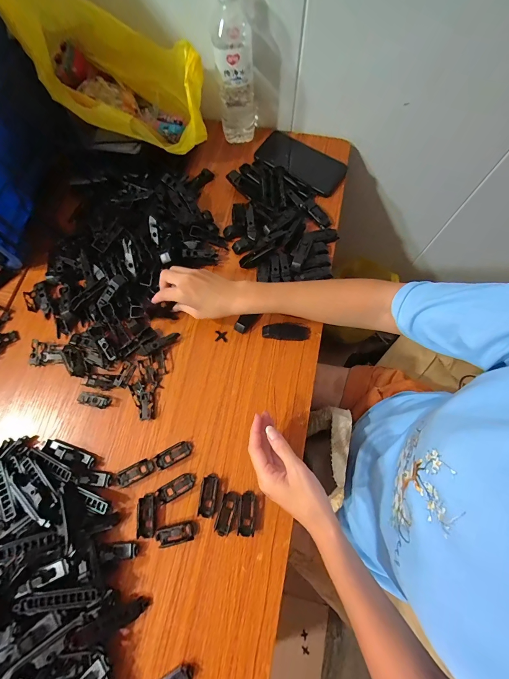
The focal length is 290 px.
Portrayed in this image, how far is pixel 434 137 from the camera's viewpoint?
1.245 feet

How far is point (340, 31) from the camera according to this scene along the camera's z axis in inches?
15.30

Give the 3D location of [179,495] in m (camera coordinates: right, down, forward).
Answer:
(-0.100, 0.207, 0.389)

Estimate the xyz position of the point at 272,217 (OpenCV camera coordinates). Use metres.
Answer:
(0.029, -0.201, 0.484)

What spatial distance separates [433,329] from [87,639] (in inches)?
19.84

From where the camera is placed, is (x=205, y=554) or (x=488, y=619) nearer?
(x=488, y=619)

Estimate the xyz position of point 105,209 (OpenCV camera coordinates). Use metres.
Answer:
(-0.248, -0.217, 0.490)

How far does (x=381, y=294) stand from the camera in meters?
0.353

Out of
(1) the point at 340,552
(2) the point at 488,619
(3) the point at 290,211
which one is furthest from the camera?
(3) the point at 290,211

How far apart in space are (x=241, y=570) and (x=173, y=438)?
184 mm

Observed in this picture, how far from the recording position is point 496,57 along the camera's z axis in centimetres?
23.8

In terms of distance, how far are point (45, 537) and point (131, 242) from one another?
40.5 cm

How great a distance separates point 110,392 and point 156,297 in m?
0.156

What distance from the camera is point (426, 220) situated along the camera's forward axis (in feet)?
2.036

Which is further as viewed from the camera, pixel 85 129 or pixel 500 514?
pixel 85 129

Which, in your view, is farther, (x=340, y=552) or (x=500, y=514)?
(x=340, y=552)

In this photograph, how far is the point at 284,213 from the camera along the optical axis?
1.608ft

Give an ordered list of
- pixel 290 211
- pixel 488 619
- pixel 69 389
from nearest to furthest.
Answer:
pixel 488 619 < pixel 69 389 < pixel 290 211

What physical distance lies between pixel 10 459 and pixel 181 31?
0.710m

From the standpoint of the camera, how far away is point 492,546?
0.696 feet

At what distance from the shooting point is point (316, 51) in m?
0.453

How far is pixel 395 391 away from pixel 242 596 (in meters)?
0.401

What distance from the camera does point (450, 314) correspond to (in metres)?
0.288
